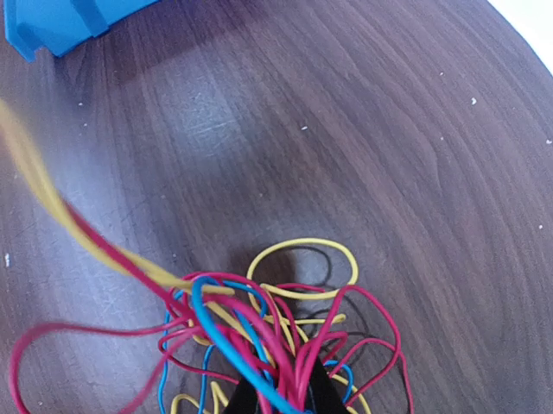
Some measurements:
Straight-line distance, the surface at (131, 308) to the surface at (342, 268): 11.6 cm.
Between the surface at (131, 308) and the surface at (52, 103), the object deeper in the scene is the surface at (52, 103).
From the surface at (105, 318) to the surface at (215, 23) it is 21.6 cm.
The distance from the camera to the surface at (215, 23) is 19.1 cm.
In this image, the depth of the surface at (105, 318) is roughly 13.7 cm.
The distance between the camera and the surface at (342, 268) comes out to 14.9 cm.
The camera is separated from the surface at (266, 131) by 16.7 cm.
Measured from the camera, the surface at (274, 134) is 16.7 cm away.
